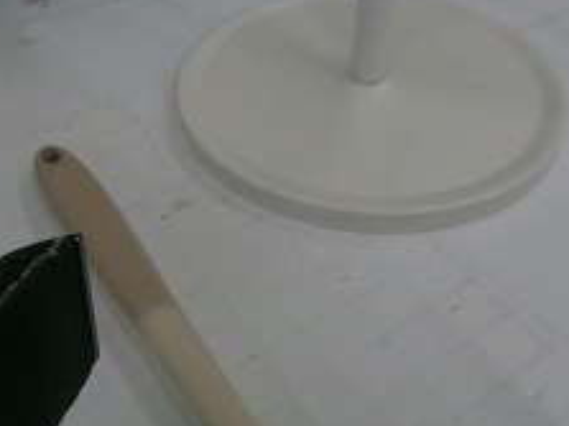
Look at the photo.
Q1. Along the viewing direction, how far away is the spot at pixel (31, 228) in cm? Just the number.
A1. 24.6

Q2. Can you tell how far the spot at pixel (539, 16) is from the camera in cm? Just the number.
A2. 37.2

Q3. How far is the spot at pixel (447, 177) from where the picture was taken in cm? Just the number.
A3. 24.8

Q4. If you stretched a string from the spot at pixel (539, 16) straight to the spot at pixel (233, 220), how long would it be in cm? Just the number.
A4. 26.7

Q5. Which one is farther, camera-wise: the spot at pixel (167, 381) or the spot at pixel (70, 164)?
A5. spot at pixel (70, 164)

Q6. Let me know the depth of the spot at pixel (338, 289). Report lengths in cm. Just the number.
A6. 22.1

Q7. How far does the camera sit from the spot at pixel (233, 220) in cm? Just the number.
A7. 24.7

